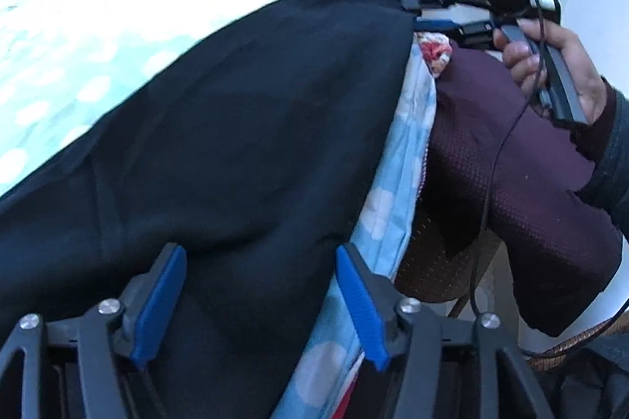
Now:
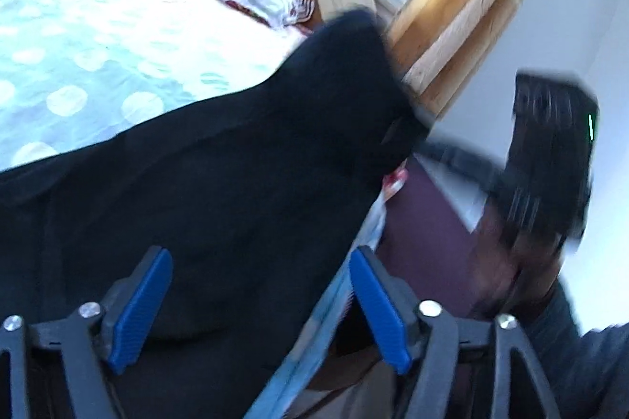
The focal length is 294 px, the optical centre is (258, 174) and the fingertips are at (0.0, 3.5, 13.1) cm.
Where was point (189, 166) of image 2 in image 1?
[209, 87]
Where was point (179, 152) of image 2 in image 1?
[199, 80]
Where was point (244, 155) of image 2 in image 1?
[258, 62]
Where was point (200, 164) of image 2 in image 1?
[219, 82]
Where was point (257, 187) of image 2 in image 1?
[279, 82]
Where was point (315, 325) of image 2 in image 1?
[389, 195]
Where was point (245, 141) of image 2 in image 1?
[256, 50]
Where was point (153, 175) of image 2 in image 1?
[180, 106]
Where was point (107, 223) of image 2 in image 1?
[147, 157]
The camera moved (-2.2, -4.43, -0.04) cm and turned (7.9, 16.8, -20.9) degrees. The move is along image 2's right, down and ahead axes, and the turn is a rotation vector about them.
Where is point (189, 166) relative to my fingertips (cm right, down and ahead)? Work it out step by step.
Match in image 1: (209, 87)
Lens distortion: small
Corrected for the turn = (209, 87) rotated by (-7.9, -16.8, 20.9) degrees = (149, 96)
Parallax in y = 96 - 166 = -70 px
Pixels from centre = 96 - 174 = -78 px
Depth = (focal length * move down - pixels from centre * move ahead) / parallax = (294 * (-4.43) - (-78) * (-0.04)) / (-70) = (-1302.42 - 3.12) / (-70) = -1305.54 / (-70) = 18.7 cm
Right of the camera = (x - centre x) * depth / focal length = (189 - 258) * 18.7 / 294 = -4.4 cm
Down from the camera = (y - centre y) * depth / focal length = (166 - 174) * 18.7 / 294 = -0.5 cm
Offset = (right, down, depth) - fingertips = (-4.4, -0.5, 18.7) - (0.0, 3.5, 13.1) = (-4.4, -4.0, 5.6) cm
Would the fingertips close on that exact spot? no
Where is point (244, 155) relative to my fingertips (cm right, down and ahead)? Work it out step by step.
Match in image 1: (258, 62)
Lens distortion: too large to triangulate
Depth ~ 20.0 cm
Right of the camera = (x - centre x) * depth / focal length = (244 - 258) * 20.0 / 294 = -1.0 cm
Down from the camera = (y - centre y) * depth / focal length = (155 - 174) * 20.0 / 294 = -1.3 cm
Offset = (right, down, depth) - fingertips = (-1.0, -1.3, 20.0) - (0.0, 3.5, 13.1) = (-1.0, -4.8, 6.9) cm
Would the fingertips close on that exact spot? no
